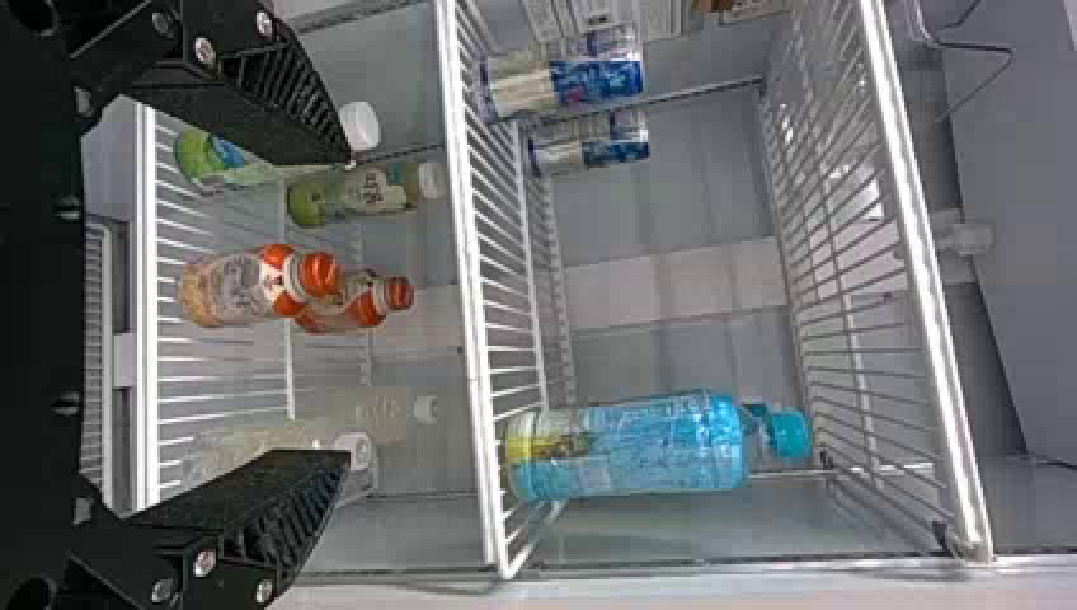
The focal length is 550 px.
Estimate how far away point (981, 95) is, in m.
0.557
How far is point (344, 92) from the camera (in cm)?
58.7
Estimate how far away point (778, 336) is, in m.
0.668
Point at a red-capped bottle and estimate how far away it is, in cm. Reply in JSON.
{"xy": [374, 298], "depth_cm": 60.3}
